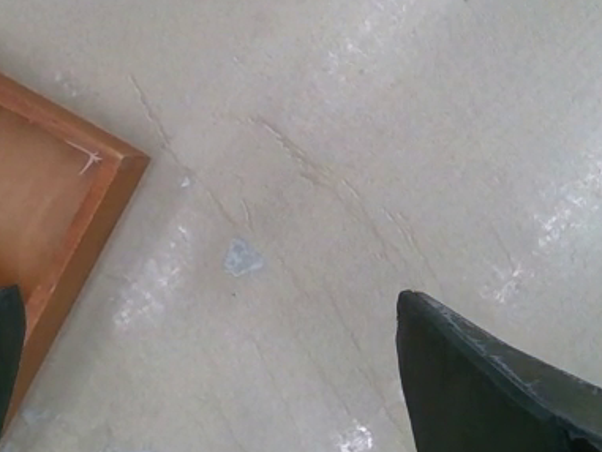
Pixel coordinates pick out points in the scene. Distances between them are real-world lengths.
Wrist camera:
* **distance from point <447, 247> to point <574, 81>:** 89 mm
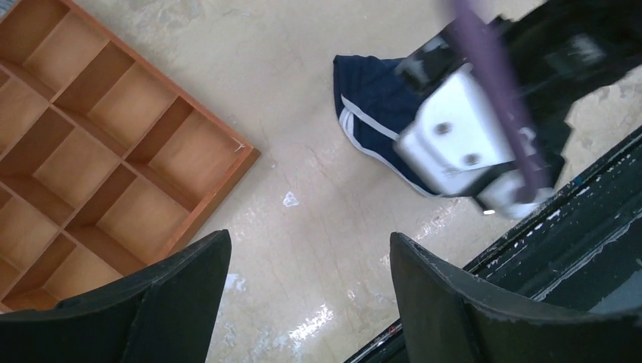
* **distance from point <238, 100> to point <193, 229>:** 147 mm
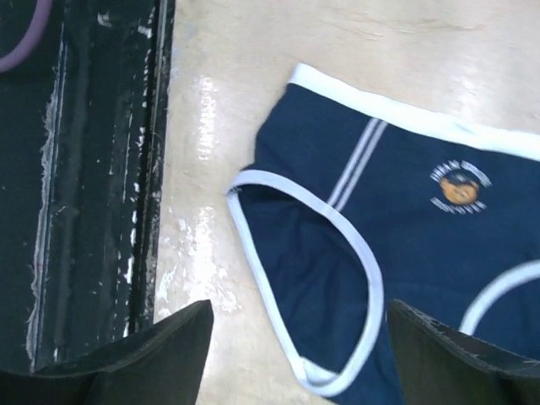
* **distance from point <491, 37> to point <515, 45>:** 17 mm
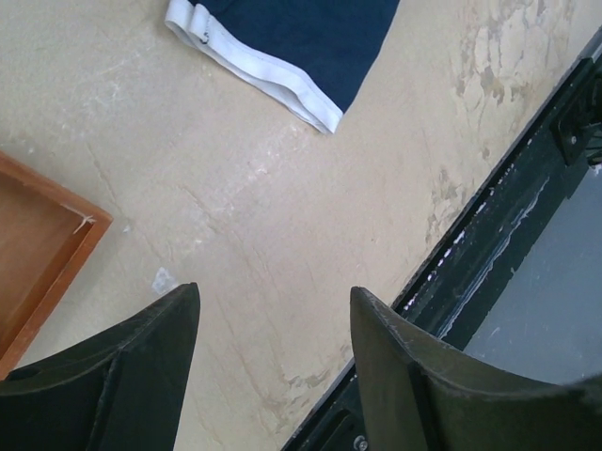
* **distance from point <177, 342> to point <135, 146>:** 159 mm
